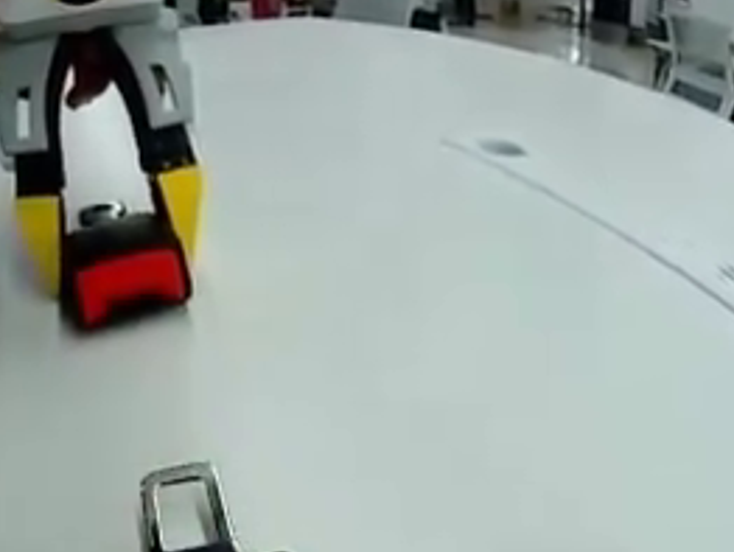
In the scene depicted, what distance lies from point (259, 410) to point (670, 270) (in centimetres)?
25.3

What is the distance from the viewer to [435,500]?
16.0cm

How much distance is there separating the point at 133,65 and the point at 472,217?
0.664 feet

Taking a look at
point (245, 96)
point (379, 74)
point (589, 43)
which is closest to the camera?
point (245, 96)

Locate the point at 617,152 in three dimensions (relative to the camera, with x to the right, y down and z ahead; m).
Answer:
(0.242, -0.123, 0.522)

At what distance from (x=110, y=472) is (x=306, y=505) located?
6.1cm

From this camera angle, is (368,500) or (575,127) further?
(575,127)

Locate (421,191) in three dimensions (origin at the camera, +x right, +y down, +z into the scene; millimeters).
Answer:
(37, -55, 383)

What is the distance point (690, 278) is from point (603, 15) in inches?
234.98

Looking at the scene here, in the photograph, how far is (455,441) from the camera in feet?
0.598

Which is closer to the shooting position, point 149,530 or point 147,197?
point 149,530

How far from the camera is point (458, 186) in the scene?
0.395m

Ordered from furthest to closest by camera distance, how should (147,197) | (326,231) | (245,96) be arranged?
(245,96) > (147,197) > (326,231)

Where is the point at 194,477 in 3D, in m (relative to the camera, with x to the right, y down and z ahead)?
(-0.048, 0.057, 0.155)

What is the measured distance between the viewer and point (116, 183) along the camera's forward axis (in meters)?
0.398

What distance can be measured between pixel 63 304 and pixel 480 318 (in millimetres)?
187

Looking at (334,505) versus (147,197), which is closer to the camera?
(334,505)

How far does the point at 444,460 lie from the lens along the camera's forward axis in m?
0.174

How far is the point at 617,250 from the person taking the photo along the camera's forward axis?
12.90 inches

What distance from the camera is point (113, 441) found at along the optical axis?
17.0 cm

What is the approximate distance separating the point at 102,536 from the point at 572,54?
555.6 centimetres

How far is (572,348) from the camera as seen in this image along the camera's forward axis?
234 millimetres

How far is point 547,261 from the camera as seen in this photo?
0.304m
